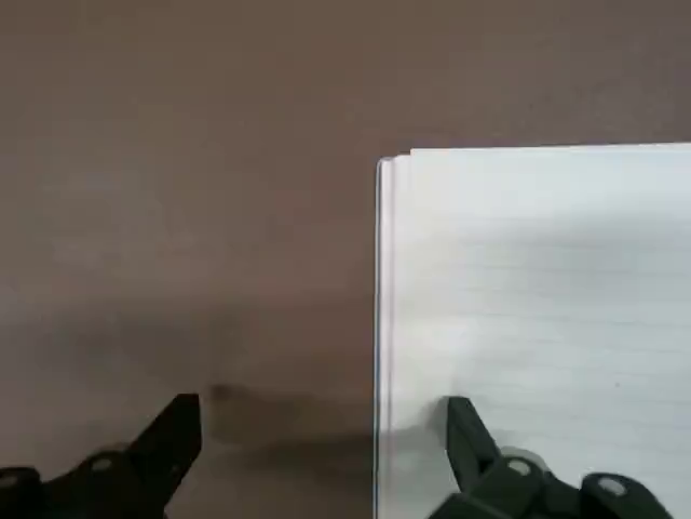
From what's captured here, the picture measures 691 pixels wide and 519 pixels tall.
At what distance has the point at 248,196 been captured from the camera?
0.154 m

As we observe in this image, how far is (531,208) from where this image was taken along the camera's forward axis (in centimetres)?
13.8

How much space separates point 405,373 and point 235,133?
10.6 cm

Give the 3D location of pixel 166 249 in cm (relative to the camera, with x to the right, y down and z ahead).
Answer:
(-6.8, -0.6, 15.8)

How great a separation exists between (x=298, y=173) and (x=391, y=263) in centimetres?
4.7

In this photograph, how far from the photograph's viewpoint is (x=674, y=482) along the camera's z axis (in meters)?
0.136

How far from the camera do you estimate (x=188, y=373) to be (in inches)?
6.22

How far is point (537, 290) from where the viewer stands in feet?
0.455

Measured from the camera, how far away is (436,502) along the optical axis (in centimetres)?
14.6

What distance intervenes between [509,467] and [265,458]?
0.095 metres

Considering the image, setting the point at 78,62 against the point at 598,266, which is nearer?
the point at 598,266

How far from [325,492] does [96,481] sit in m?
0.088

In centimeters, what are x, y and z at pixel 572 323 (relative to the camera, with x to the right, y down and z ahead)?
(7.5, 1.9, 13.8)

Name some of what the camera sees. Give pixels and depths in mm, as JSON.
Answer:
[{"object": "notebook", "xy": [540, 323], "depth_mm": 139}]

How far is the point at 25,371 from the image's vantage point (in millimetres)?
164

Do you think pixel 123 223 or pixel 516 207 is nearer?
pixel 516 207

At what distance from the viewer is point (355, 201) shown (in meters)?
0.151
